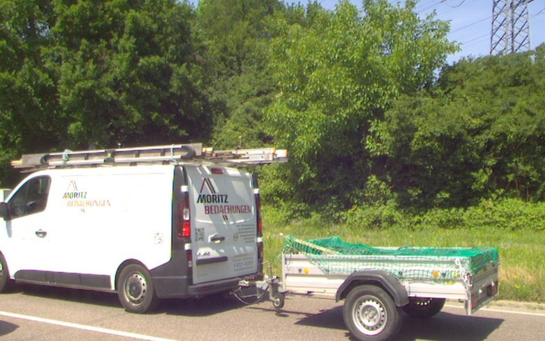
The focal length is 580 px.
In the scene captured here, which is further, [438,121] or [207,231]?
[438,121]

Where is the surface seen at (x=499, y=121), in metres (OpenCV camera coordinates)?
(6.86, -1.42, 17.59)

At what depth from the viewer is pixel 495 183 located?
18015 millimetres

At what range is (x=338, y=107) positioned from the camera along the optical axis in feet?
61.3

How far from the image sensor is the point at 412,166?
18.8m

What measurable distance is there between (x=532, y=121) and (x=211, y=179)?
1250 cm

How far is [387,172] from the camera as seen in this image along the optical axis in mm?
19514

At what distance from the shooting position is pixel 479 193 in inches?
715

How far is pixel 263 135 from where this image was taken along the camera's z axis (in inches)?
1025

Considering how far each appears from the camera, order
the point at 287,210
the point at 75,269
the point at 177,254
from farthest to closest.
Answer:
1. the point at 287,210
2. the point at 75,269
3. the point at 177,254

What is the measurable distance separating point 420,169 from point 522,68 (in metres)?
6.84

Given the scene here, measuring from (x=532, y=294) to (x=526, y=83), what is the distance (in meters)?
13.8

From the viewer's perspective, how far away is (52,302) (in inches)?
329

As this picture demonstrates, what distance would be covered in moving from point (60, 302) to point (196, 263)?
2423 millimetres

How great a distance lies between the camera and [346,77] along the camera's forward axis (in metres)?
19.6

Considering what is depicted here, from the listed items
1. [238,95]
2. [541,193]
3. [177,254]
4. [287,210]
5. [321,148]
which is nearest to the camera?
[177,254]

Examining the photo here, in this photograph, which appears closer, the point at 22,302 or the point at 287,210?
the point at 22,302

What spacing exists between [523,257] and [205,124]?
63.6 feet

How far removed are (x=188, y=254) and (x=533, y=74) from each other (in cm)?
1511

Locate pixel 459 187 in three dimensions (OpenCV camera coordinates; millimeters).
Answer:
(5791, 499, 17969)

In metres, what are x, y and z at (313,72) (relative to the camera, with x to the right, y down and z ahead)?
(1.31, -2.99, 18.65)

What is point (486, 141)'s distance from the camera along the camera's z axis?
17.5 meters

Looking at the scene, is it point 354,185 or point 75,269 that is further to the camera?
point 354,185
